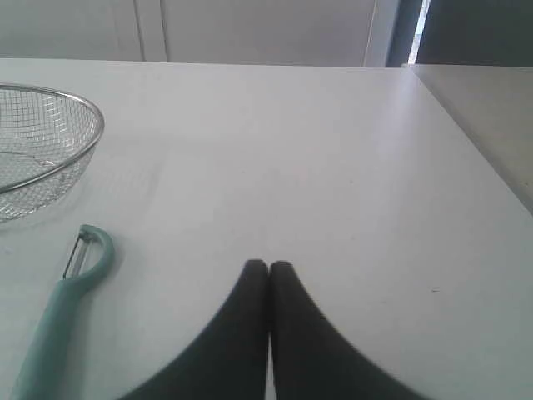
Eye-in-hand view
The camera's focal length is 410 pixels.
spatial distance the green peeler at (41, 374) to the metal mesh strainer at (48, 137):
11.2 inches
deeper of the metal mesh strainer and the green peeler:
the metal mesh strainer
